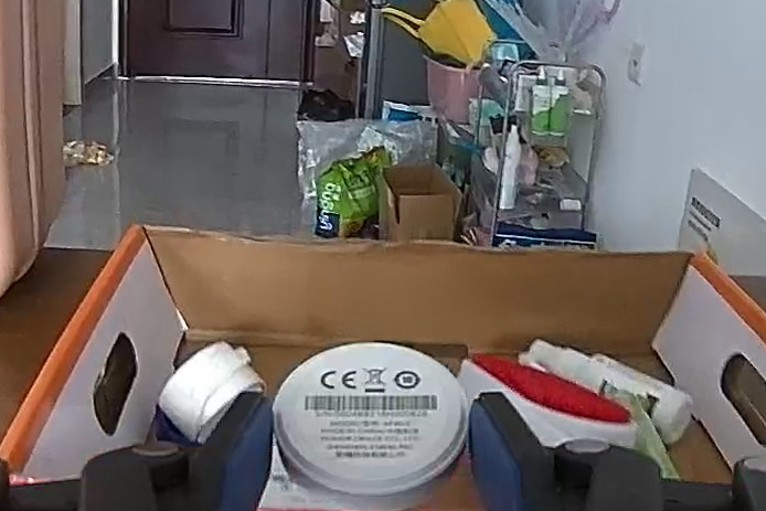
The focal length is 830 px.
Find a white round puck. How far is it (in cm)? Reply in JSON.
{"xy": [369, 418], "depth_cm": 14.3}
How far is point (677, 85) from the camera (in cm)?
159.9
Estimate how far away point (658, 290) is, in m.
0.47
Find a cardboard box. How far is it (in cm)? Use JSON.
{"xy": [418, 209], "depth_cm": 226.3}
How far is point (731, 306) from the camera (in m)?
0.41
